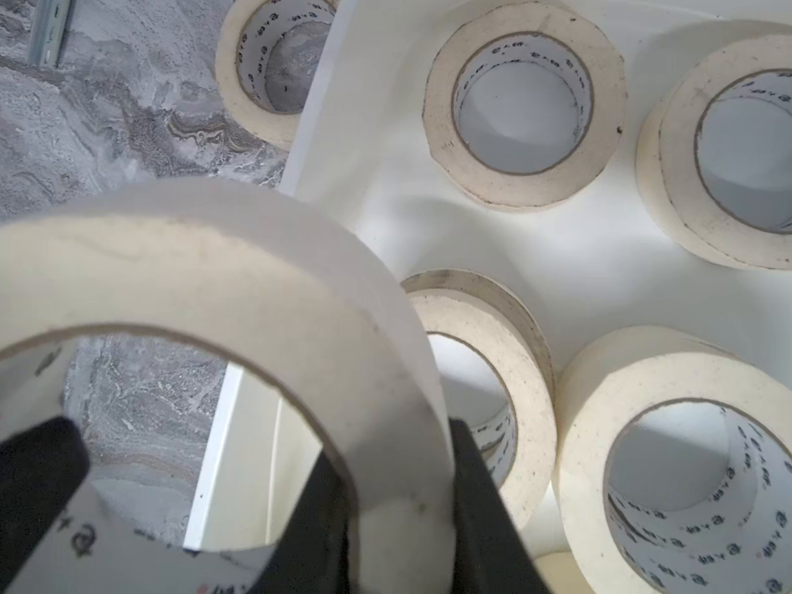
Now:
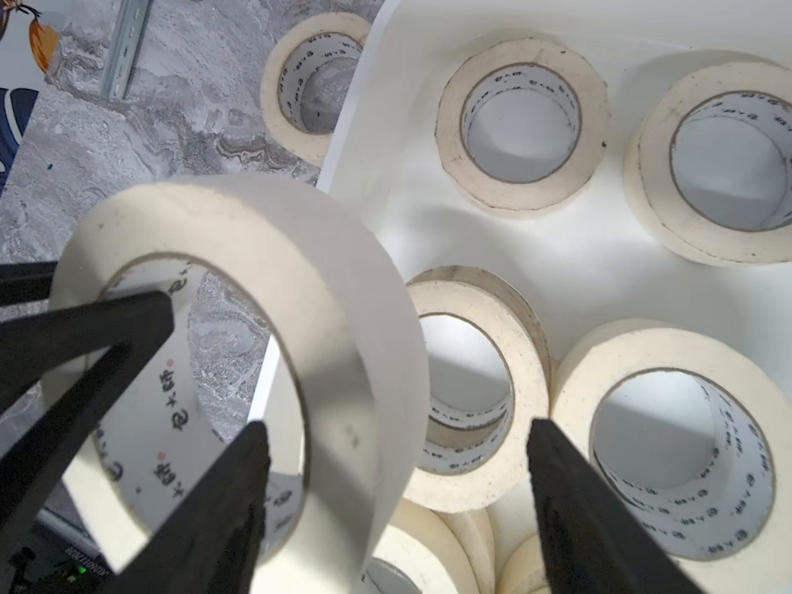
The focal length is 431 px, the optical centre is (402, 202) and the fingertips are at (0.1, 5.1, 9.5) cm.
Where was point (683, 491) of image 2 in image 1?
[695, 516]
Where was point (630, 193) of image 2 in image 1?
[644, 185]
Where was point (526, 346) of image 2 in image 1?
[531, 371]
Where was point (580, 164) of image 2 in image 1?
[591, 153]
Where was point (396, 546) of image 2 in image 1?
out of view
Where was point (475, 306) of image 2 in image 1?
[472, 325]
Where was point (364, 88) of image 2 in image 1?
[337, 61]
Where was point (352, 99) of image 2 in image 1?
[322, 74]
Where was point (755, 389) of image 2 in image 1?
out of view
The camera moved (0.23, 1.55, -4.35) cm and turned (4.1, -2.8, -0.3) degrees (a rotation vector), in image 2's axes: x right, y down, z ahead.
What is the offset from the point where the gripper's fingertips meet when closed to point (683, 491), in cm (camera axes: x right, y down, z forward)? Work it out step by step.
Same point in image 1: (695, 516)
Lens distortion: small
Corrected for the turn = (695, 516) rotated by (-4.1, 2.8, 0.3) degrees = (744, 581)
Shift in y = 581 - 491 = 90 px
Pixels from centre = 581 - 202 = 379 px
Depth = (focal length · move down - pixels from centre · move ahead) / shift = (431 · 1.55 - 379 · (-4.35)) / 90 = (668.05 - (-1648.65)) / 90 = 2316.7 / 90 = 25.7 cm
Right of the camera ≈ 16.8 cm
Down from the camera ≈ 16.1 cm
Offset = (right, down, depth) - fingertips = (16.8, 16.1, 25.7) - (0.1, 5.1, 9.5) = (16.7, 11.0, 16.2) cm
Is that point where the fingertips would close? no
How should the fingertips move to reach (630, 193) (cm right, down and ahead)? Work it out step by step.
Same point in image 1: (644, 185)
Lens distortion: small
Corrected for the turn = (644, 185) rotated by (-4.1, 2.8, 0.3) degrees = (672, 217)
Shift in x = 672 - 630 = 42 px
Pixels from centre = 672 - 402 = 270 px
Depth = (focal length · move right - pixels from centre · move ahead) / shift = (431 · 0.23 - 270 · (-4.35)) / 42 = (99.13 - (-1174.5)) / 42 = 1273.63 / 42 = 30.3 cm
Right of the camera = (x - centre x) · depth / focal length = (630 - 402) · 30.3 / 431 = 16.0 cm
Down from the camera = (y - centre y) · depth / focal length = (193 - 202) · 30.3 / 431 = -0.6 cm
Offset = (right, down, depth) - fingertips = (16.0, -0.6, 30.3) - (0.1, 5.1, 9.5) = (15.9, -5.7, 20.8) cm
Is that point where the fingertips would close? no
